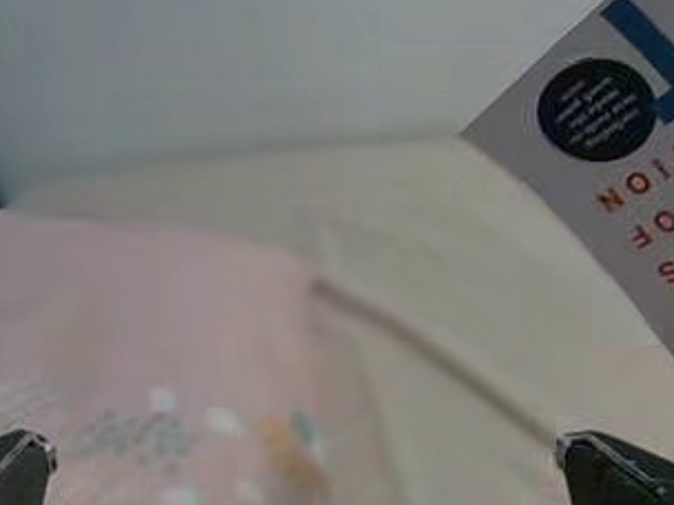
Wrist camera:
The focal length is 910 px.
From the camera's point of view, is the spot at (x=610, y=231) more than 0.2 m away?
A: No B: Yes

B

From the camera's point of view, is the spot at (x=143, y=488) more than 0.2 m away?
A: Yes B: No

A

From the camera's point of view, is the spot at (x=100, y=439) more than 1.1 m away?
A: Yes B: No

B

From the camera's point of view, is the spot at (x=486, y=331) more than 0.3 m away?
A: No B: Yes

B

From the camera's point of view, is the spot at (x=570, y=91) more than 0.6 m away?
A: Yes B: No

B

